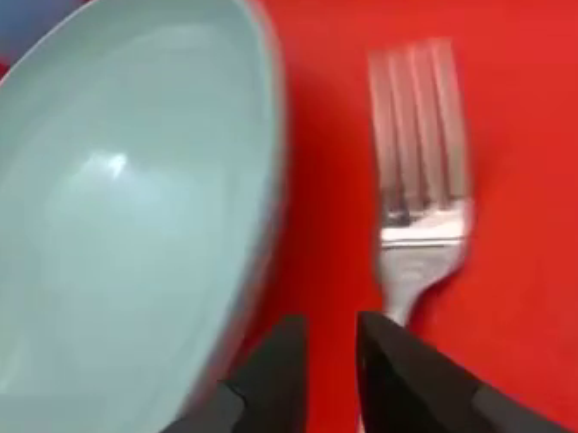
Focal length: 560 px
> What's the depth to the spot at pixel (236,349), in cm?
14.1 centimeters
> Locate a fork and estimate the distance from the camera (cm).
(420,150), 15.8 centimeters
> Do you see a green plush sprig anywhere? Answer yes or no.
no
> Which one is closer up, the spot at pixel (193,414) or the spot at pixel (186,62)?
the spot at pixel (193,414)
